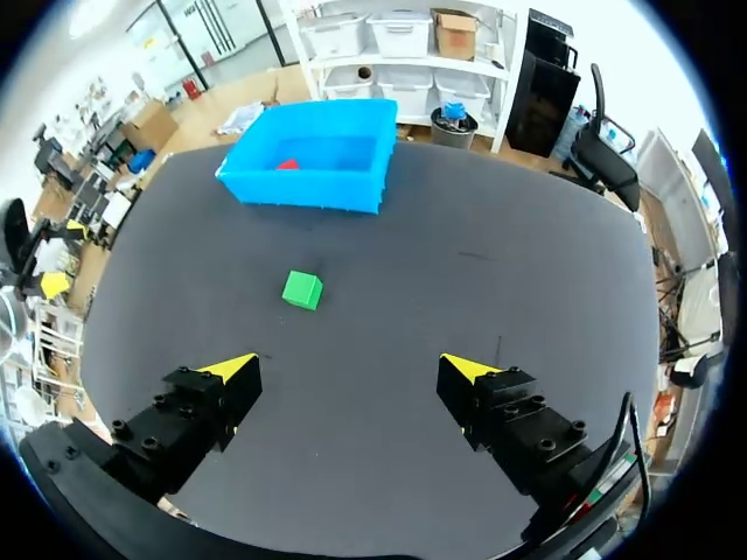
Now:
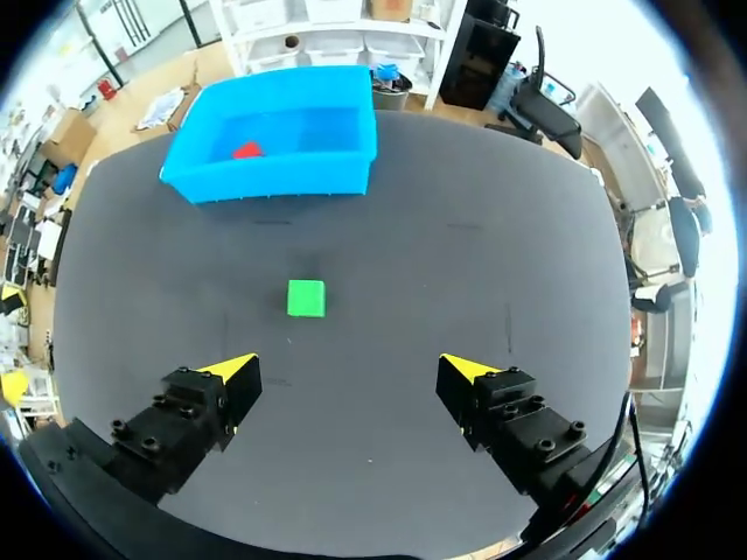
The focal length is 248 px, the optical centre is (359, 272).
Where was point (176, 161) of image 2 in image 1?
[232, 164]
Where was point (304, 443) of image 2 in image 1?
[267, 418]
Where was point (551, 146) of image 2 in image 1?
[609, 196]
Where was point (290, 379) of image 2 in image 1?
[274, 357]
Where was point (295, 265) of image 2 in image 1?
[306, 264]
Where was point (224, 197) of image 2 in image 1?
[265, 201]
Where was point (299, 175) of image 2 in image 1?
[321, 190]
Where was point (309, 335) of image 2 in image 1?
[301, 324]
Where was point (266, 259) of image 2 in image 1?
[285, 256]
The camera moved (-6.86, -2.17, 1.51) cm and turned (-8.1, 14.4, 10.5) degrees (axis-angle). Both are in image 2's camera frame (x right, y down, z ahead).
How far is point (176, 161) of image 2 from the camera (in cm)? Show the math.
In image 1: (232, 164)
Lens distortion: too large to triangulate
Depth by eye ~ 20.1 cm
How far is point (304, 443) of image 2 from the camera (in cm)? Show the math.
In image 1: (267, 418)
Lens distortion: too large to triangulate
Depth by eye ~ 19.3 cm
